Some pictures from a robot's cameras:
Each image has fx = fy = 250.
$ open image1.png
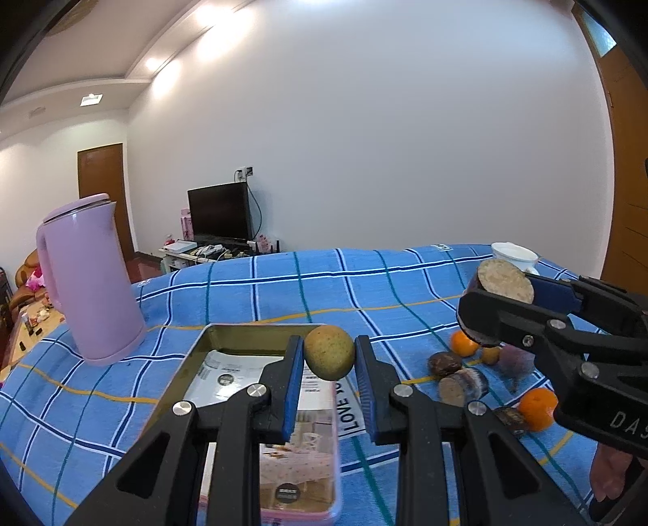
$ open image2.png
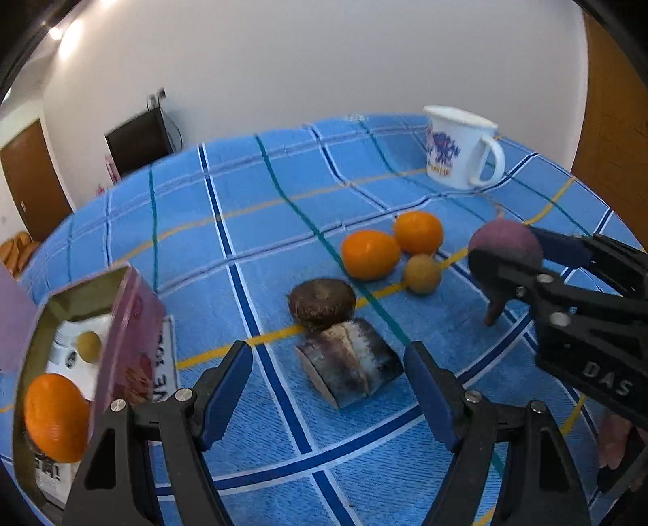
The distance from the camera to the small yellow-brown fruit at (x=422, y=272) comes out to 0.15 m.
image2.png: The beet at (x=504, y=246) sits 0.10 m from the camera.
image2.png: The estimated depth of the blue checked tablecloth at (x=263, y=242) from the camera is 0.21 m.
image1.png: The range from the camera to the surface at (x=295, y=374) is 0.09 m.
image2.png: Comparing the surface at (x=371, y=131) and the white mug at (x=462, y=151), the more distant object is the surface at (x=371, y=131).
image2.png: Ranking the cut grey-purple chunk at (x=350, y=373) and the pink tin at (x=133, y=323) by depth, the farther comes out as the pink tin.
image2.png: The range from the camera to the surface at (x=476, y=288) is 0.16 m.
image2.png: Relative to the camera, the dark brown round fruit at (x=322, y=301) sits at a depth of 0.14 m.
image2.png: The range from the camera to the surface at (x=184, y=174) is 0.26 m.
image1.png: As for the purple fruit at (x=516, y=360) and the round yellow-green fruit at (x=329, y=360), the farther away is the purple fruit.
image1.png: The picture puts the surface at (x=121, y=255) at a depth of 0.28 m.
